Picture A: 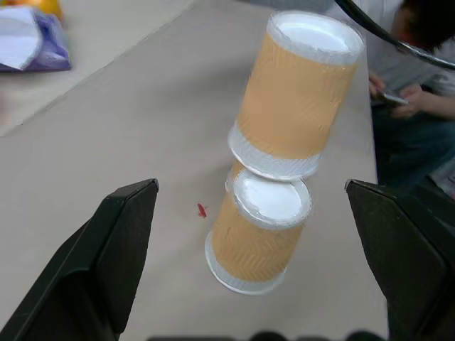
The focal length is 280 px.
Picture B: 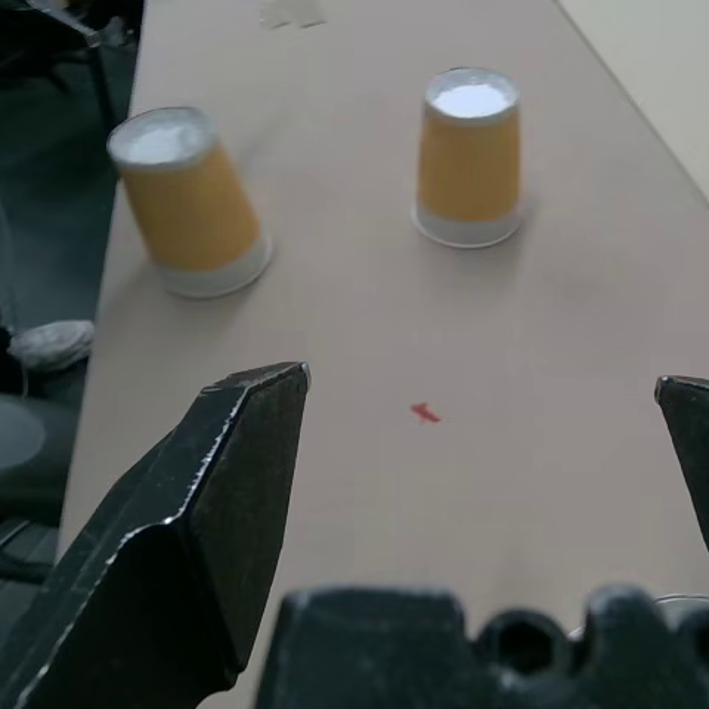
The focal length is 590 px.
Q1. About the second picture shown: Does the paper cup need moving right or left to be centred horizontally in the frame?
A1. right

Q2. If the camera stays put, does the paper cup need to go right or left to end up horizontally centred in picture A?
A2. left

